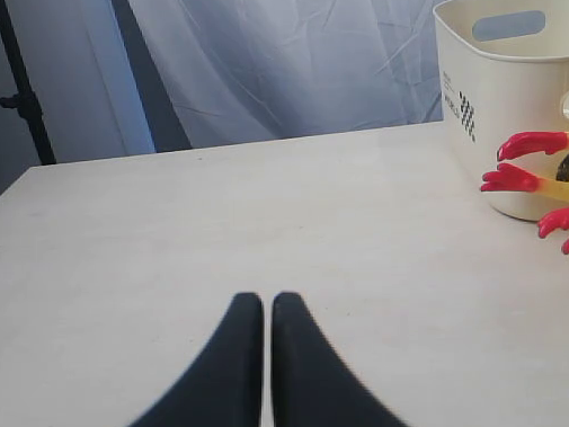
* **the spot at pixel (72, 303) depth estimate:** 465 millimetres
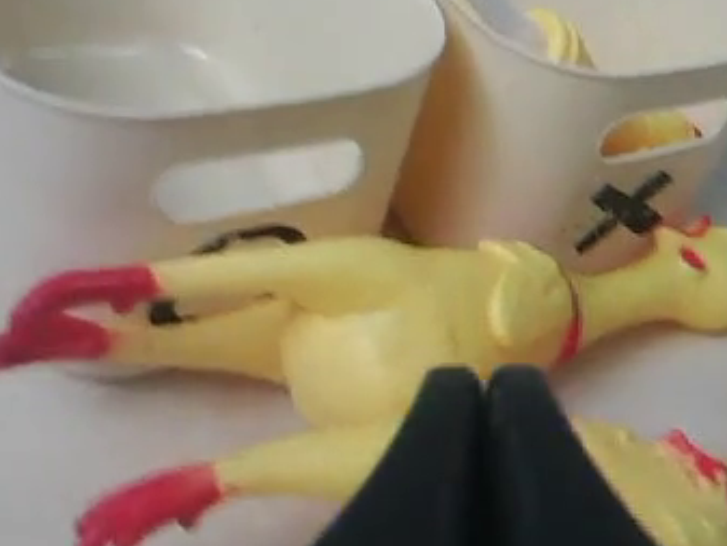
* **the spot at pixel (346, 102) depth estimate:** 372 millimetres
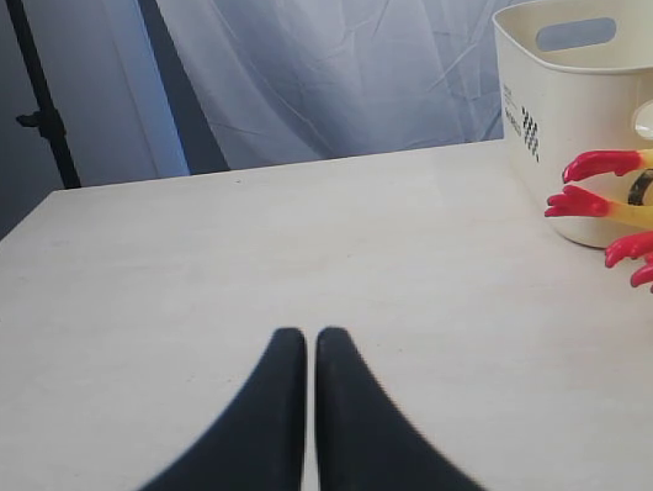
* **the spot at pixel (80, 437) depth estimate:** 384 millimetres
